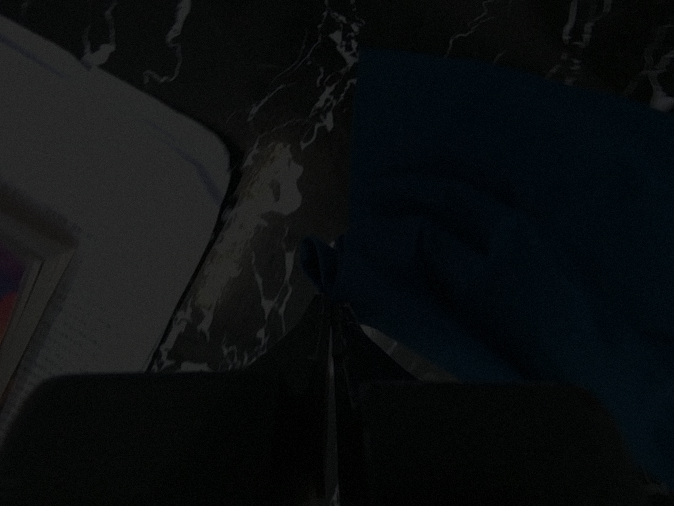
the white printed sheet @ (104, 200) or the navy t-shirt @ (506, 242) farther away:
the white printed sheet
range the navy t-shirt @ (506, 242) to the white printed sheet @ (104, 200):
22.9 centimetres
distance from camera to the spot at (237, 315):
26.3 centimetres
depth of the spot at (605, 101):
21.2 centimetres
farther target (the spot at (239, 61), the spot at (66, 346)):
the spot at (66, 346)
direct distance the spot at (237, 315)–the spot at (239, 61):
15.0 centimetres
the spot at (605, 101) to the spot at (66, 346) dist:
35.6 centimetres
